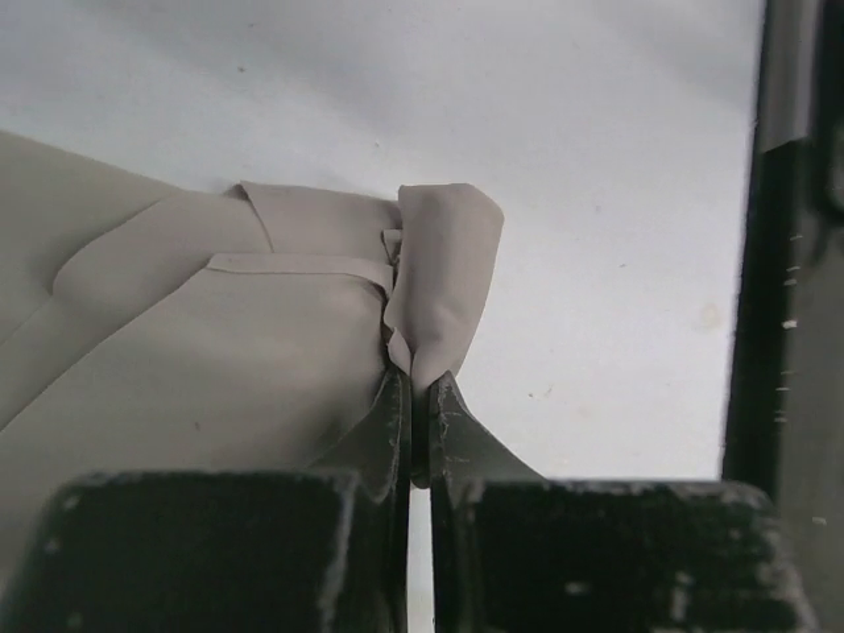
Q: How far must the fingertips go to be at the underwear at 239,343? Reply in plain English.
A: Measured from the fingertips, the underwear at 239,343 is 5.1 cm away.
